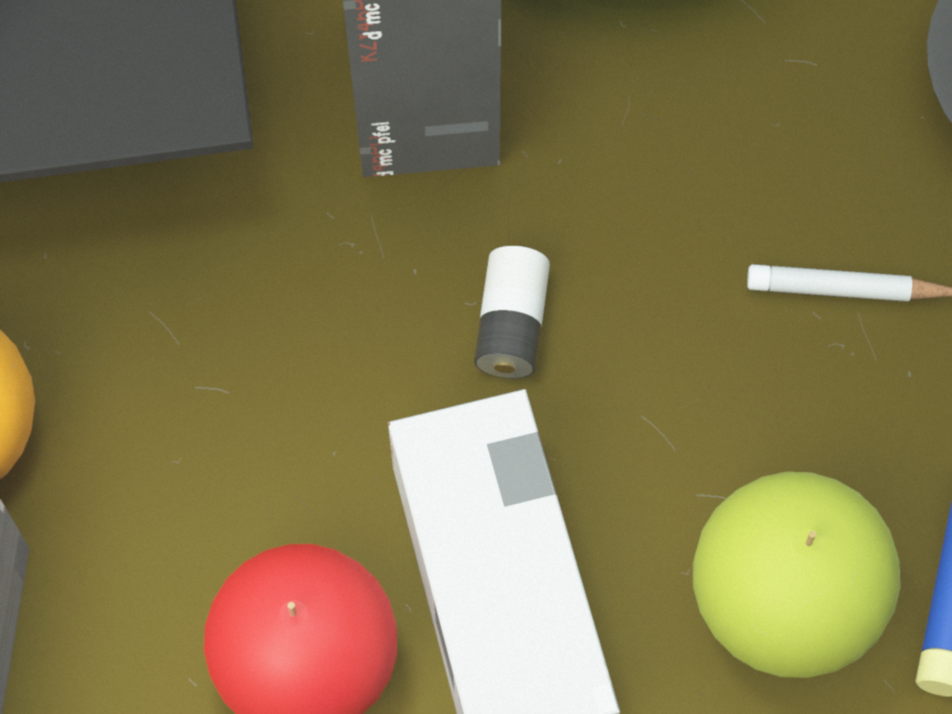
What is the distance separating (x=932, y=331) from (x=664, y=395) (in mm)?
119

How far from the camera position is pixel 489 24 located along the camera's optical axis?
836 millimetres

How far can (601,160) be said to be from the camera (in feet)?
3.085

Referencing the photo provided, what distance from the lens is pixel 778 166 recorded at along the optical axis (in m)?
0.938

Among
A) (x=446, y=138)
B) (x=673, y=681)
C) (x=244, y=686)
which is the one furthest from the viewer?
(x=446, y=138)

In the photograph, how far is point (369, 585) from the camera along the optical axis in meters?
0.805

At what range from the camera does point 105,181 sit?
3.075 feet

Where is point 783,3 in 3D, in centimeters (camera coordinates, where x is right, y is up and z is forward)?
(14.1, 16.2, 97.3)

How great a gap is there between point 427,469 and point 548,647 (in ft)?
0.279

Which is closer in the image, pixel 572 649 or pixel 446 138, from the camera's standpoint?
pixel 572 649

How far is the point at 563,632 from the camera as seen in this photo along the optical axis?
79.8 centimetres

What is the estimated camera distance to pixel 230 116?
2.819ft

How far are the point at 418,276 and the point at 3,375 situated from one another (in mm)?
186

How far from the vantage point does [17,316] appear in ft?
2.987

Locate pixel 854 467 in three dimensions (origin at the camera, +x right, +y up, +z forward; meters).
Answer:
(0.157, -0.046, 0.880)

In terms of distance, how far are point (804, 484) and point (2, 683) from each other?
0.322 metres

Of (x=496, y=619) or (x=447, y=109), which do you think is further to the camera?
(x=447, y=109)

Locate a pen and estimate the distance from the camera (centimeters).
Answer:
[842, 284], 90.3 centimeters
